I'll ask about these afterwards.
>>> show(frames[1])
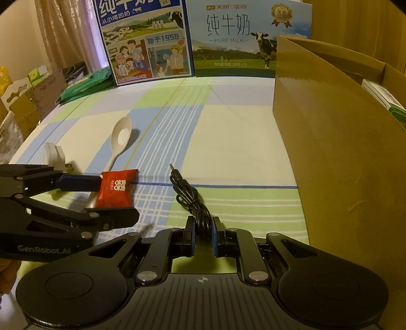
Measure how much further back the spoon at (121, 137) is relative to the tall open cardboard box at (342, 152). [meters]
0.174

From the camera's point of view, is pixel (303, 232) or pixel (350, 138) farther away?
pixel (303, 232)

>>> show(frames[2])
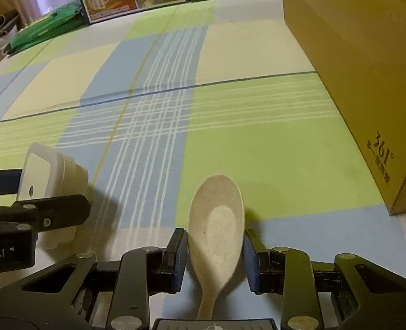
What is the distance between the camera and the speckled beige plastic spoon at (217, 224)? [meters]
0.150

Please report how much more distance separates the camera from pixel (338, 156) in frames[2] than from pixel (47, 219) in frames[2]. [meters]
0.065

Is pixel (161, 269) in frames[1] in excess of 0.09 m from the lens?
No

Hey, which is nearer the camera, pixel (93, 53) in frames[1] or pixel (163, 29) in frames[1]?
pixel (163, 29) in frames[1]

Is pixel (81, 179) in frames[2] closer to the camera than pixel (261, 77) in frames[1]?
Yes

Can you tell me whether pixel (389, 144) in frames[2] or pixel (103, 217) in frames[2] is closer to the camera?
pixel (389, 144) in frames[2]

